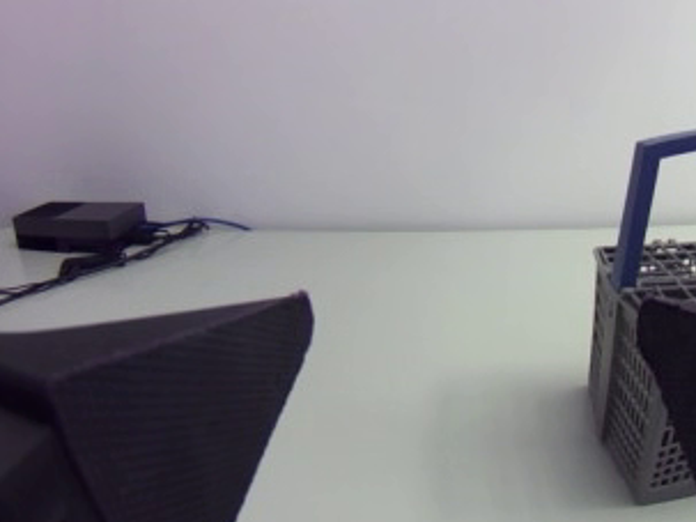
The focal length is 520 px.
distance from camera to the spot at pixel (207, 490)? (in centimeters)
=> I'd say 7.5 centimeters.
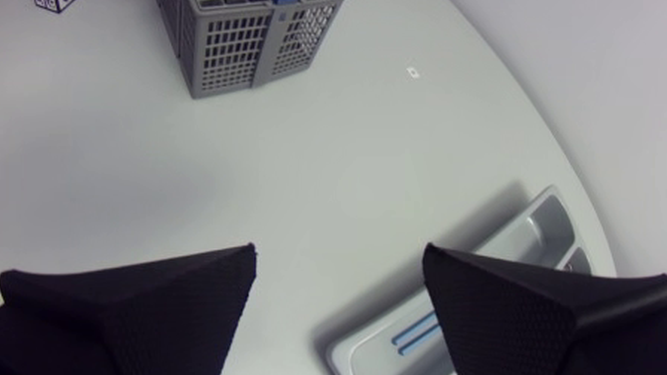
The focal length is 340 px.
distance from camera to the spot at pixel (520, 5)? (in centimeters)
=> I'd say 50.1 centimeters.
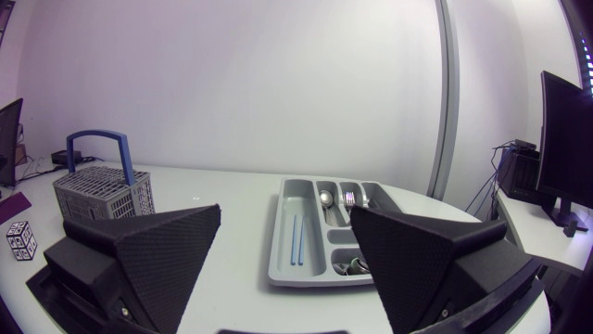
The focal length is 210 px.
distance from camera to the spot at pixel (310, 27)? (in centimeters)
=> I'd say 69.3 centimeters.
